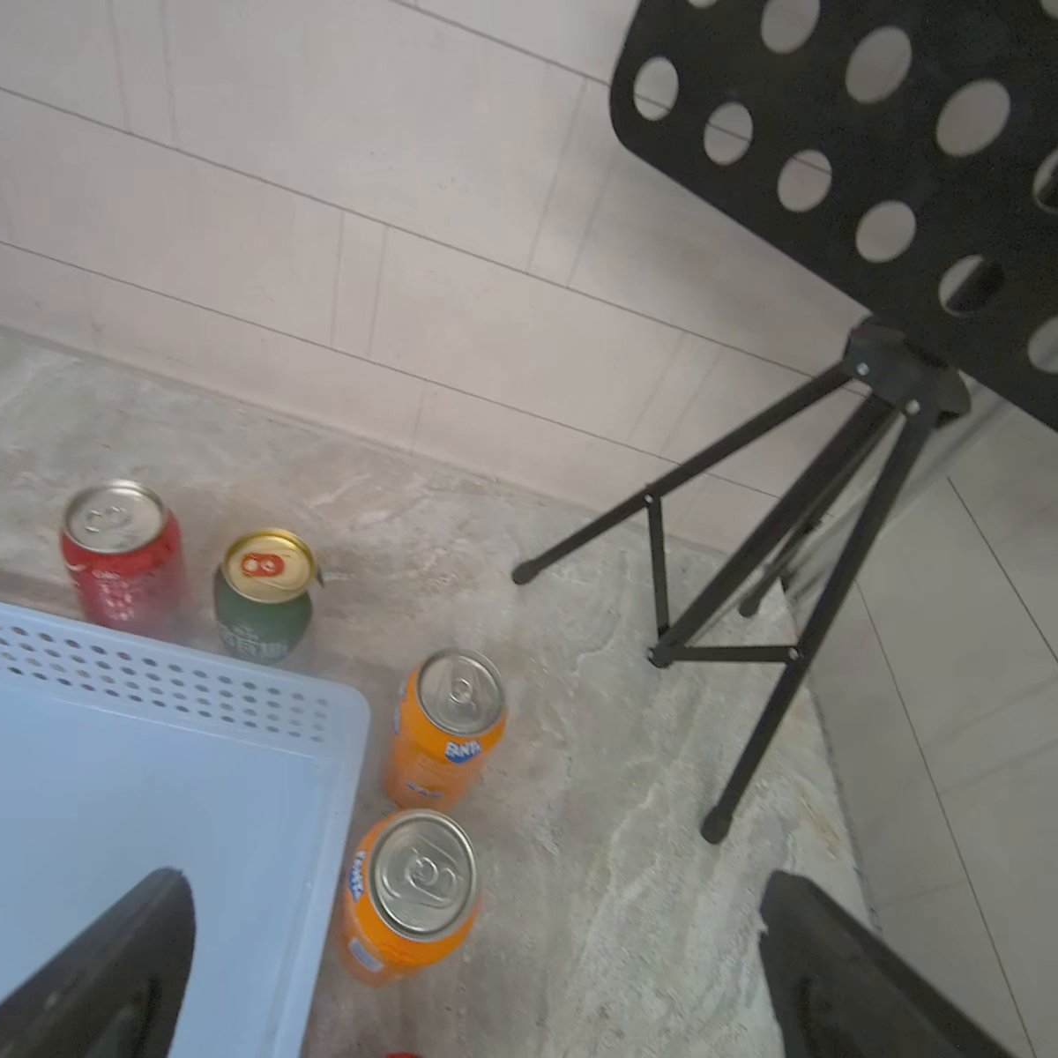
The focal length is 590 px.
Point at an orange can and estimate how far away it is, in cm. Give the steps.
Pixel: (409, 887)
Edges: (338, 897), (478, 897)
Apparent size = 478 - 338 = 140 px
Real size ≈ 6.8 cm
Depth = focal length · real size / apparent size = 590 · 6.8 / 140 = 28.7 cm
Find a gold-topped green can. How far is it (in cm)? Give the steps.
Pixel: (268, 570)
Edges: (213, 580), (312, 608)
Apparent size = √((312 - 213)² + (608 - 580)²) = 103 px
Real size ≈ 5.8 cm
Depth = focal length · real size / apparent size = 590 · 5.8 / 103 = 33.2 cm
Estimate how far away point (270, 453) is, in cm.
58.2
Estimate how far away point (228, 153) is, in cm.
45.4
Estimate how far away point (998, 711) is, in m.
0.450
